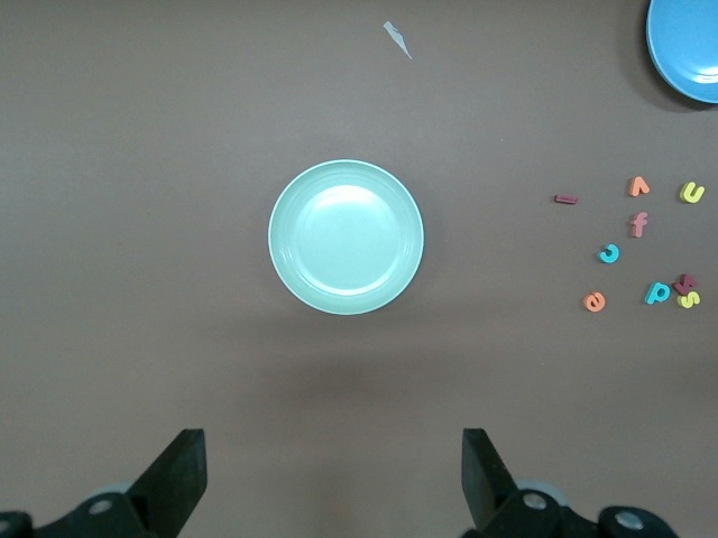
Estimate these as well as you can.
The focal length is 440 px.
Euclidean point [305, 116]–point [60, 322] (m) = 0.44
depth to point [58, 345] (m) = 0.59
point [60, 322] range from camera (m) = 0.59
